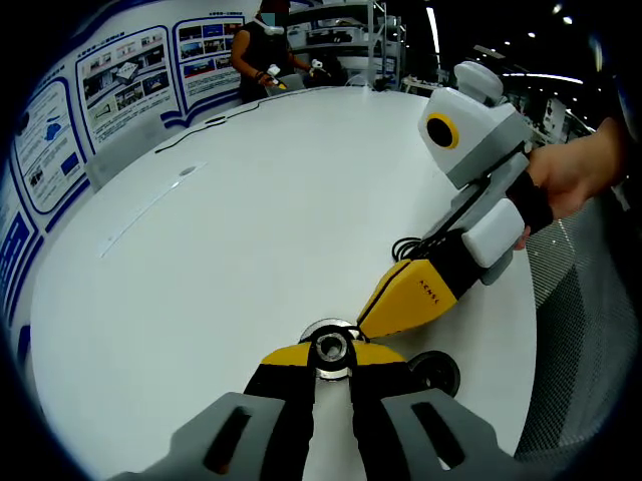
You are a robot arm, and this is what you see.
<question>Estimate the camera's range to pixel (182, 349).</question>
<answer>13.3 centimetres.</answer>
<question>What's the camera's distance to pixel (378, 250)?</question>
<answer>The camera is 19.9 centimetres from pixel (378, 250).</answer>
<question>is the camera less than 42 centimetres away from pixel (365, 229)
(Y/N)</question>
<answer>Y</answer>
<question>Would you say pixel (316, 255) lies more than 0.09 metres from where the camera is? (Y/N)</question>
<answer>Y</answer>
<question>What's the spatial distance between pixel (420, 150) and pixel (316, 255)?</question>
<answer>roughly 32.8 centimetres</answer>
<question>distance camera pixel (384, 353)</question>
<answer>About 8.8 centimetres.</answer>
